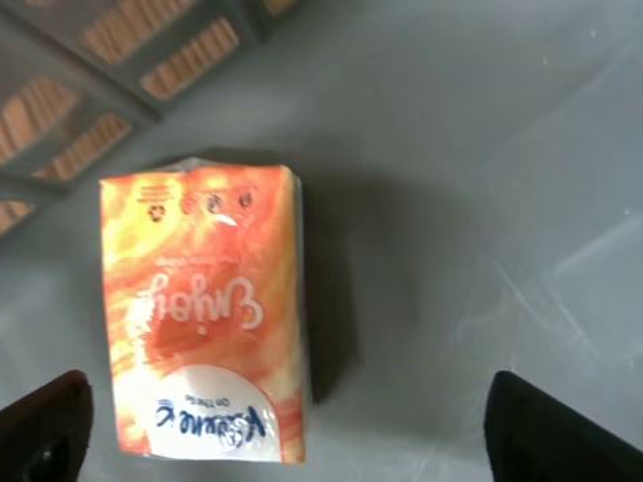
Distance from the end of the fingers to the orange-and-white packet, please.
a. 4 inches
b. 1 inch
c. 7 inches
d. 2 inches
d

